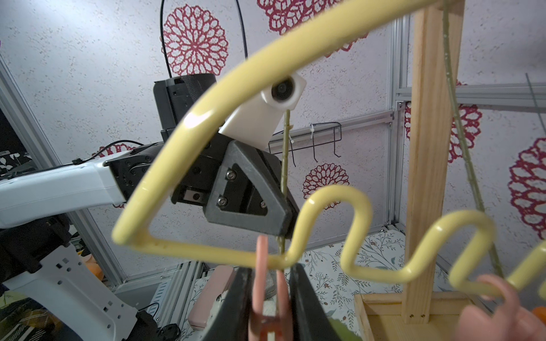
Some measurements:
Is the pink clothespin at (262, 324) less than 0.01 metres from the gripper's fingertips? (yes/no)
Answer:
no
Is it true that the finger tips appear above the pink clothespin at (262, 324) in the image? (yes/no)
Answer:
yes
